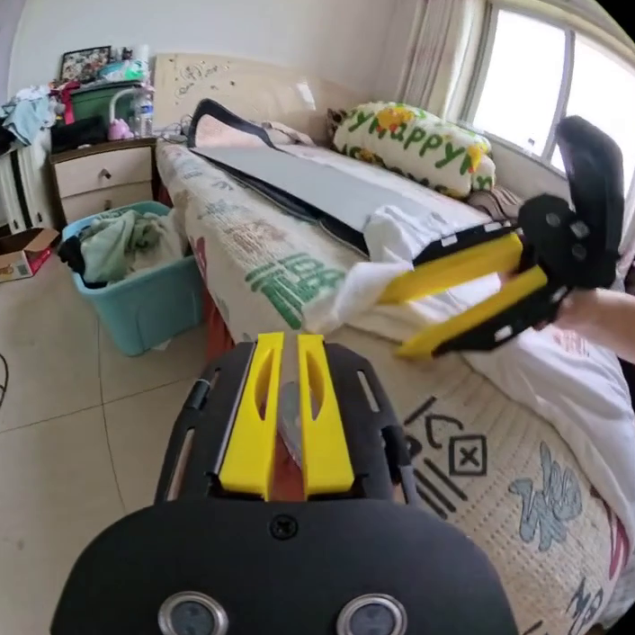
### camera to the spot at pixel column 230, row 456 distance pls
I need it in cm.
approx. 6.3 cm

### dist the spot at pixel column 318, row 185 to the spot at pixel column 191, row 539 (cm)?
approx. 58.8 cm

### Guess how far the spot at pixel column 405, row 115 is from the lens. I need it in cm.
approx. 124.6 cm

### how far between the spot at pixel column 230, row 456 and the spot at pixel column 245, row 448
I need it in cm.
approx. 0.5 cm

### What's the z-distance of the spot at pixel column 191, row 539 from the camera (cm)?
approx. 3.6 cm

### Can you measure the spot at pixel column 405, row 115 to the spot at pixel column 65, row 352 (cm)?
approx. 204.9 cm

### Quick one: depth of the spot at pixel column 65, row 352 (cm)?
approx. 53.0 cm

